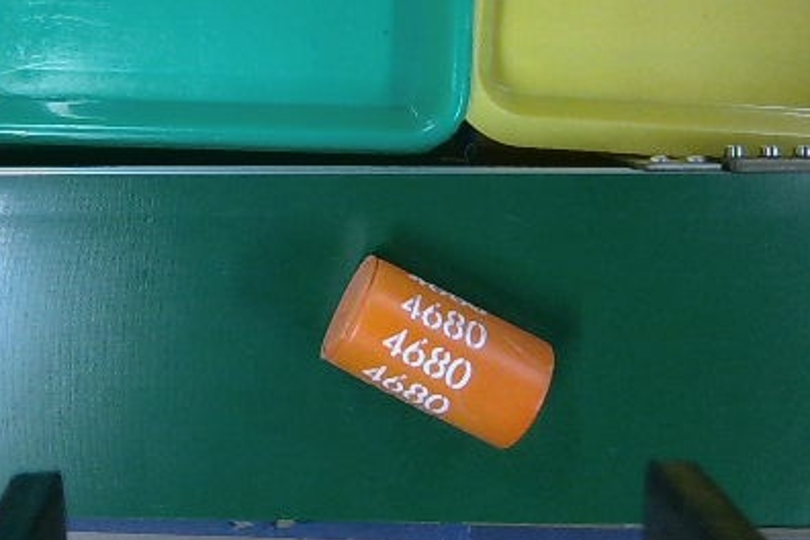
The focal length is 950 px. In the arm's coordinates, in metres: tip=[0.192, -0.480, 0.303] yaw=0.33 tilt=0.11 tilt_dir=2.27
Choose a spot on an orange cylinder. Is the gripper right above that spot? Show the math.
Orange cylinder: at (408, 338)
Spot straight below the gripper: (331, 276)
Error right in the picture ~ 0.029 m
Error up in the picture ~ -0.020 m
Picture right, in the arm's axes = (cos(yaw), sin(yaw)) = (cos(0.33), sin(0.33)) = (0.946, 0.324)
Picture up, in the arm's axes = (-sin(yaw), cos(yaw)) = (-0.324, 0.946)
Move = error right * picture right + error up * picture up = 0.029 * (0.946, 0.324) + (-0.020) * (-0.324, 0.946) = (0.034, -0.010) m
Goal = tip + move = (0.192, -0.480) + (0.034, -0.010) = (0.226, -0.490) m
Distance to move = sqrt(0.034**2 + (-0.010)**2) = 0.035 m
Lined up (within 0.02 m)? 0.035 >= 0.02, so no
